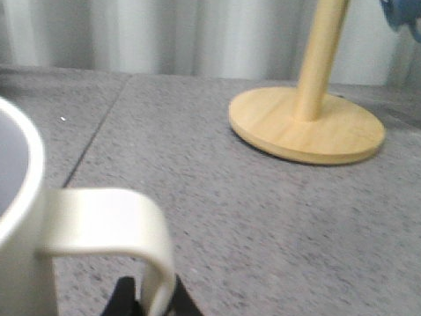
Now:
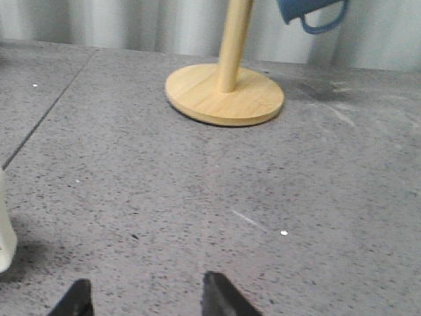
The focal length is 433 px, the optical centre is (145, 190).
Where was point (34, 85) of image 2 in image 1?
[63, 119]
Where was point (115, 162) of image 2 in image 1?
[189, 220]
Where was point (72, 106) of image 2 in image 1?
[114, 143]
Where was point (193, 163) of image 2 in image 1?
[296, 218]
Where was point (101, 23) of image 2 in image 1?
[133, 45]
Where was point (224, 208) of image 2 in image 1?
[369, 290]
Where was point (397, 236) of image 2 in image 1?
out of view
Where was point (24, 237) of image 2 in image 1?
out of view
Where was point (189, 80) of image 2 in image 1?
[258, 107]
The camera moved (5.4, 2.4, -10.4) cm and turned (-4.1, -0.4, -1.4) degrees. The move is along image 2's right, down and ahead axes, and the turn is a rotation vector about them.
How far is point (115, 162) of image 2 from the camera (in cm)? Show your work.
Same point in image 1: (189, 220)
Lens distortion: small
Without the rotation = (189, 220) rotated by (4.1, 0.4, 1.4) degrees = (192, 190)
Shift in x = 192 − 115 = 77 px
Pixels from centre = 192 − 145 = 47 px
Depth = (focal length × move right − pixels from centre × move ahead) ÷ shift = (433 × 5.4 − 47 × (-10.4)) ÷ 77 = (2338.2 − (-488.8)) ÷ 77 = 2827 ÷ 77 = 36.7 cm
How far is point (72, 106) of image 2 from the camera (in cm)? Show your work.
Same point in image 1: (114, 143)
Lens distortion: small
Without the rotation = (114, 143) rotated by (4.1, 0.4, 1.4) degrees = (118, 111)
Shift in x = 118 − 72 = 46 px
Pixels from centre = 118 − 145 = -27 px
Depth = (focal length × move right − pixels from centre × move ahead) ÷ shift = (433 × 5.4 − (-27) × (-10.4)) ÷ 46 = (2338.2 − 280.8) ÷ 46 = 2057.4 ÷ 46 = 44.7 cm
